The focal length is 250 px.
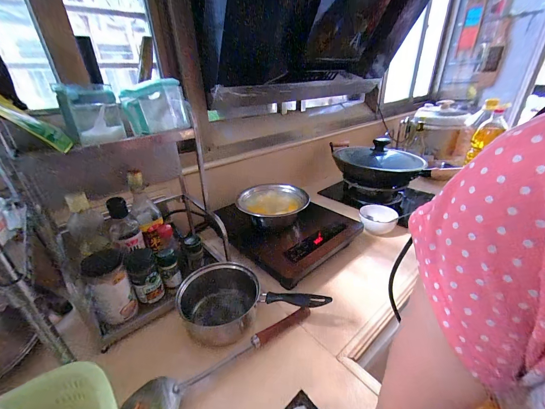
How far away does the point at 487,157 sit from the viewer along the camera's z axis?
0.500 feet

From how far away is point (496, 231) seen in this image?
0.14 metres

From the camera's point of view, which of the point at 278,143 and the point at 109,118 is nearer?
the point at 109,118

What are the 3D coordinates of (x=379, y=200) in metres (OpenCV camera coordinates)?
(0.418, -0.016, 0.959)

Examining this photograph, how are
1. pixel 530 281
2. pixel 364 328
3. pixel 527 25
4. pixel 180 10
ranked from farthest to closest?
pixel 527 25 > pixel 180 10 > pixel 364 328 > pixel 530 281

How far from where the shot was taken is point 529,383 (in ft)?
0.52

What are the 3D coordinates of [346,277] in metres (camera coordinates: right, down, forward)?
(0.187, 0.183, 0.619)

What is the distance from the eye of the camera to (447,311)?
17.7 cm

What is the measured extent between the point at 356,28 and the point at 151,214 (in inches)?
31.91

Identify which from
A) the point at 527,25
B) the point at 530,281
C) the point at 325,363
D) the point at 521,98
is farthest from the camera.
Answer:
the point at 521,98

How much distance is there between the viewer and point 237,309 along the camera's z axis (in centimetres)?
54.9

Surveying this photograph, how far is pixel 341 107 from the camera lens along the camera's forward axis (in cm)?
135.1

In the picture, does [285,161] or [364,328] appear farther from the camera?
[285,161]

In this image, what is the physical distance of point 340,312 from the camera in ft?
1.74

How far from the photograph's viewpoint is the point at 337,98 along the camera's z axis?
1249 millimetres

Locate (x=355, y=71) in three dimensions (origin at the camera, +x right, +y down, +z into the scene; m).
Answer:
(0.345, -0.551, 1.020)

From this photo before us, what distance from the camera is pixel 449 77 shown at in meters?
1.85

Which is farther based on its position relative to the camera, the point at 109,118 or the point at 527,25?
the point at 527,25

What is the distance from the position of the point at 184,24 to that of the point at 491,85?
194.4 cm

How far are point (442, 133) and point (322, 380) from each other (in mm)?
1302

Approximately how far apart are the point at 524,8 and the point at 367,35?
4.181 ft

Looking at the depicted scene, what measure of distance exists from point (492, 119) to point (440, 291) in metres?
1.21

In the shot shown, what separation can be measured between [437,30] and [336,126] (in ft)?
3.36
